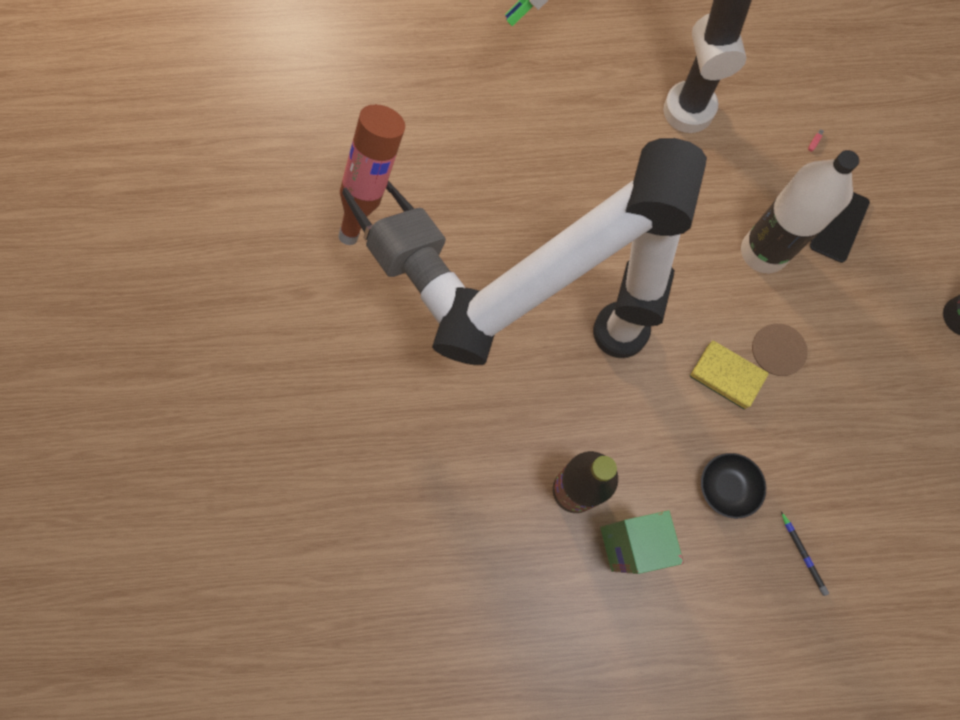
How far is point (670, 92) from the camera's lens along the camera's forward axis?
136.7 centimetres

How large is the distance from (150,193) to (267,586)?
75.1cm

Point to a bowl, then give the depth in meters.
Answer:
[733,485], 1.199 meters

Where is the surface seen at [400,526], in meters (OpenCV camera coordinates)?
(-0.130, 0.273, 1.187)

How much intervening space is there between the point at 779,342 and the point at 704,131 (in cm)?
43.3

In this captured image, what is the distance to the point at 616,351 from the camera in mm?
1231

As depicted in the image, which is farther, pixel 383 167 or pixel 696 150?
pixel 383 167

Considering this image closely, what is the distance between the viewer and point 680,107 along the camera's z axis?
4.450 ft

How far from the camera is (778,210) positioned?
1152 millimetres

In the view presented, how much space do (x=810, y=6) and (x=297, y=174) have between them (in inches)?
42.38

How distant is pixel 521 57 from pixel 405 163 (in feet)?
1.060

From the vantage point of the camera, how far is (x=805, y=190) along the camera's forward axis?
1.076 m

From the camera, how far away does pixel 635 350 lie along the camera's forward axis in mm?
1232

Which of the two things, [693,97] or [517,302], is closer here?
[517,302]

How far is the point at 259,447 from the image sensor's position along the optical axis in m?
1.222

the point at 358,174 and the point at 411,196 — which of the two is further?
the point at 411,196

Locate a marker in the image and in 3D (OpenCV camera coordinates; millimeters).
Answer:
(805, 556), at (522, 315, 1162)

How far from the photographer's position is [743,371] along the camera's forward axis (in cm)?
122.9

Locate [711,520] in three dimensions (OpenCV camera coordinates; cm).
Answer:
(38.0, 26.3, 118.8)
